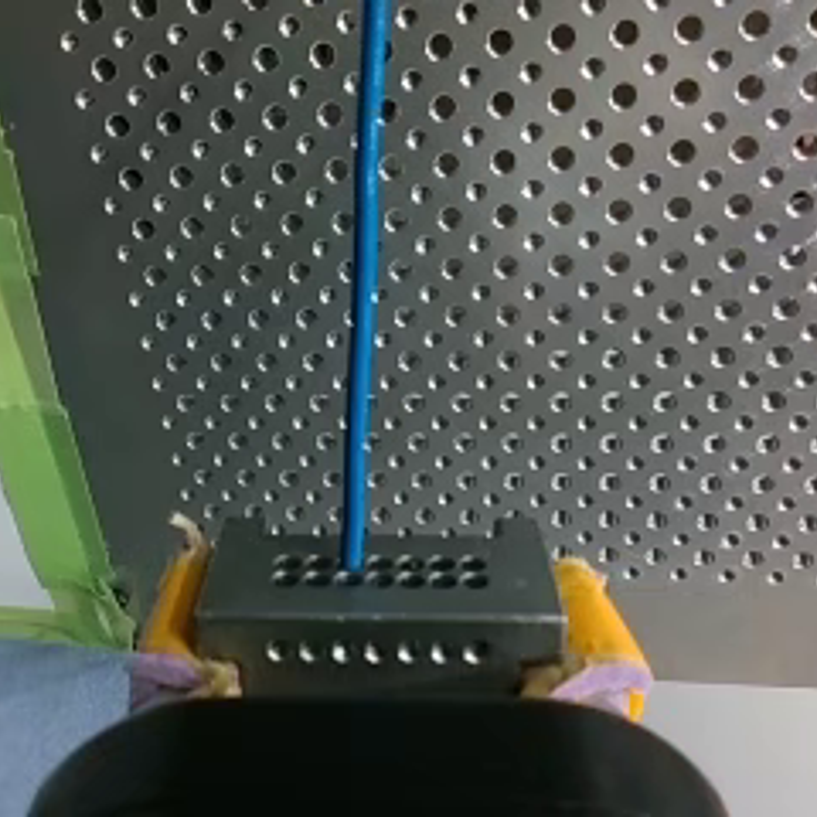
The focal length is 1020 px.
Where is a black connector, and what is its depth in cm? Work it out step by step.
Position in the image: (376, 597)
Opposite edges: (195, 607), (559, 607)
Apparent span = 559 - 195 = 364 px
True span ≈ 4.1 cm
Depth = focal length · true span / apparent span = 1020 · 4.1 / 364 = 11.5 cm
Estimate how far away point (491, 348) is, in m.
0.41
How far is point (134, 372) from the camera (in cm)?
44.0
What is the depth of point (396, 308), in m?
0.40
